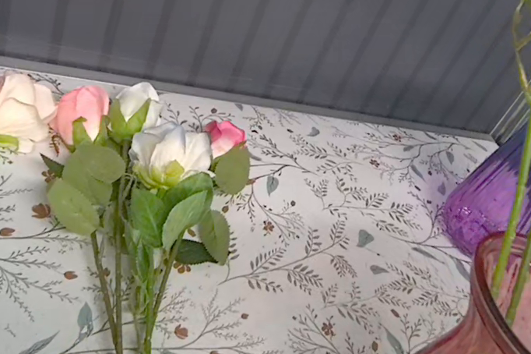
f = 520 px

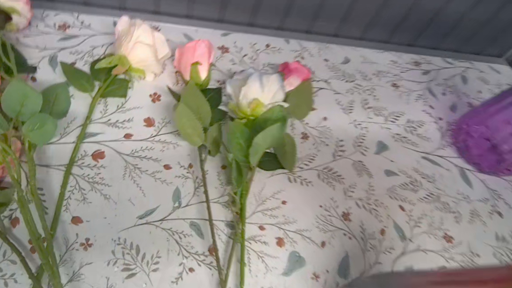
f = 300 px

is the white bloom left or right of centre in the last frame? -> left
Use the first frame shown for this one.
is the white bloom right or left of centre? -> left
